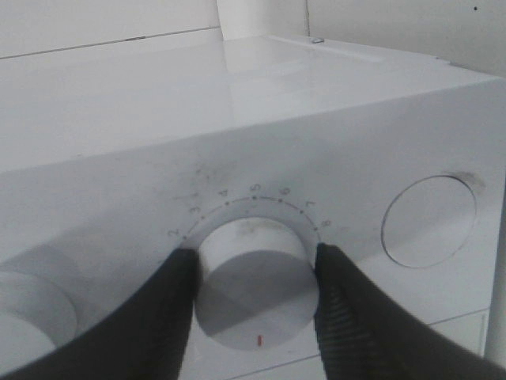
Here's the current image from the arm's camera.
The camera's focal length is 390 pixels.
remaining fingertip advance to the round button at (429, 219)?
Looks like 1.8 cm.
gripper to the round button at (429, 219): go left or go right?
I'm going with right.
